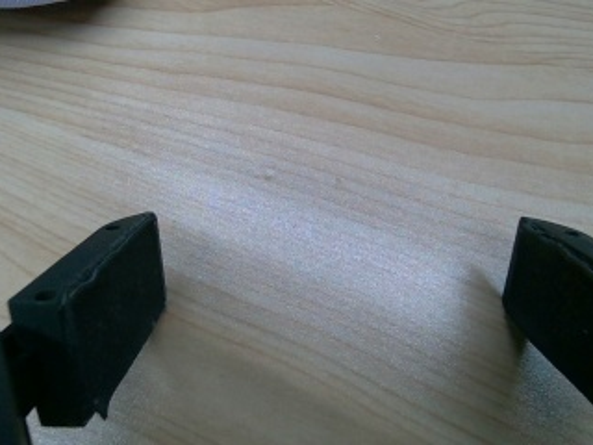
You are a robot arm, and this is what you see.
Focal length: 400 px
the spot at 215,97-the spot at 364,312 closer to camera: the spot at 364,312
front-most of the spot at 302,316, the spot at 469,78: the spot at 302,316
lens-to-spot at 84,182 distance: 11.4cm
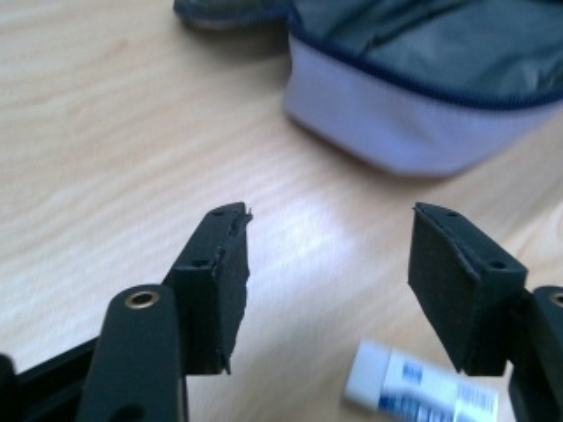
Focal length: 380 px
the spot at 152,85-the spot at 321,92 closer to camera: the spot at 321,92
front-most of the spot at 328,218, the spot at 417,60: the spot at 328,218
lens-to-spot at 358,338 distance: 13.0cm
